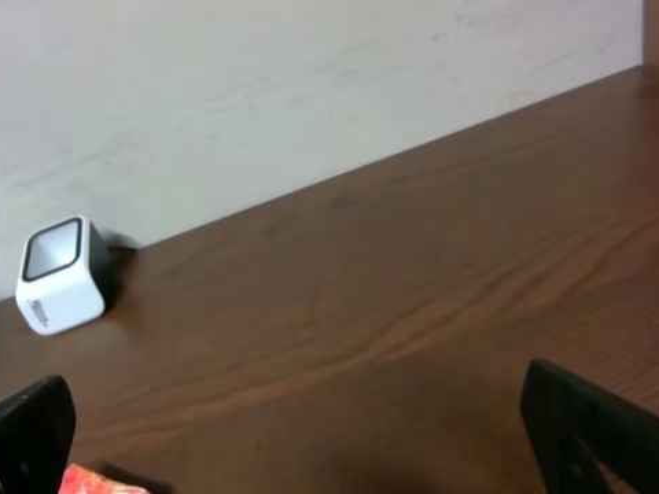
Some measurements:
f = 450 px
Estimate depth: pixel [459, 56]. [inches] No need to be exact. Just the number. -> 22
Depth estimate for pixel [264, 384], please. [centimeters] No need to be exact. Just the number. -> 33
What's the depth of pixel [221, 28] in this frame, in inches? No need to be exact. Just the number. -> 20
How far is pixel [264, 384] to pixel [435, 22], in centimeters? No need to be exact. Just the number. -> 46
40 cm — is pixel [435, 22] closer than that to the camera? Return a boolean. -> False
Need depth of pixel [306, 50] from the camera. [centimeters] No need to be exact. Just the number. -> 53
